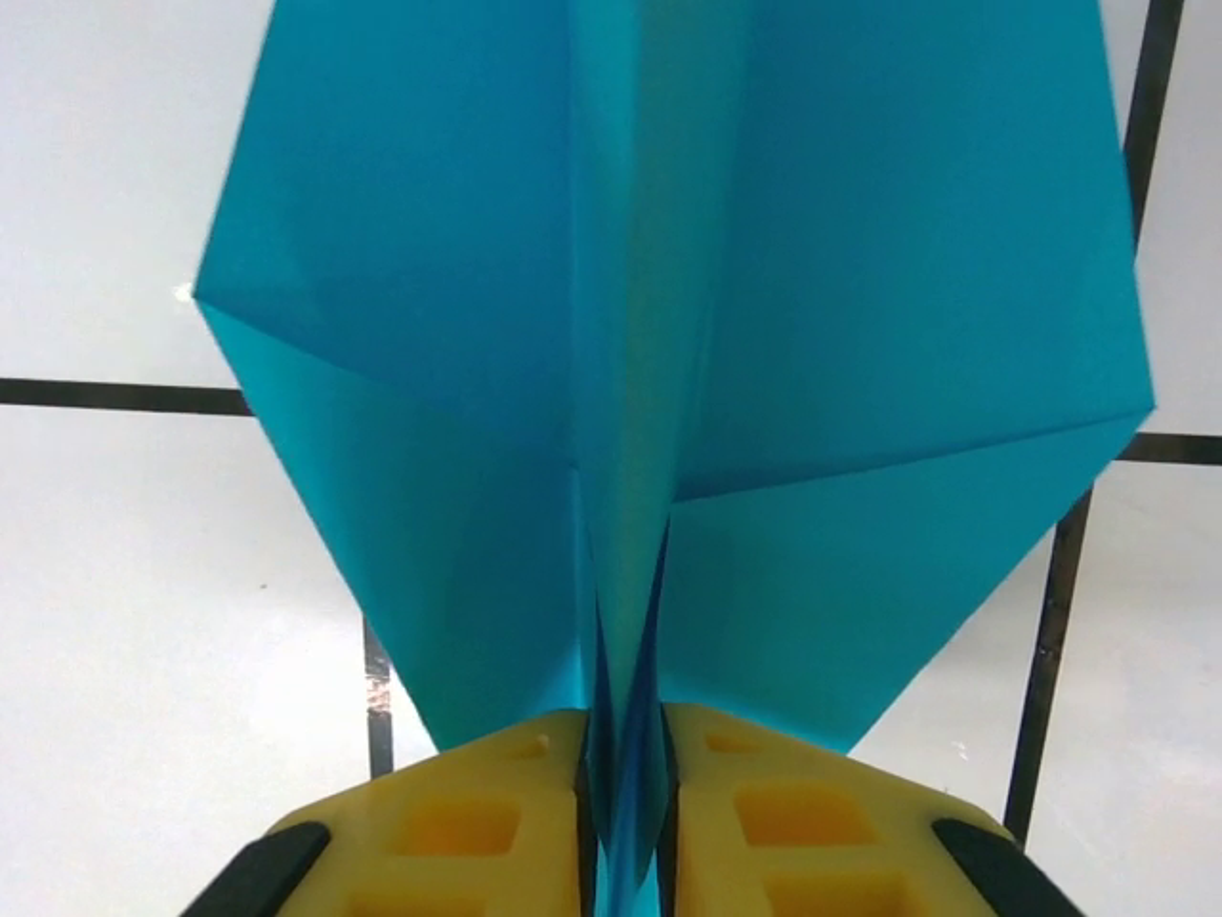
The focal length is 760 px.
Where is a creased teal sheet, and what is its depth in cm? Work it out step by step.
Pixel: (569, 277)
Edge pixels: (279, 456), (1114, 456)
Size in the image = 1114 - 279 = 835 px
Real size ≈ 11.0 cm
Depth = focal length · real size / size in the image = 760 · 11.0 / 835 = 10.0 cm
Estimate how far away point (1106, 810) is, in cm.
11.3
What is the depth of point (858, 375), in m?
0.099
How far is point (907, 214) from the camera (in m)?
0.096
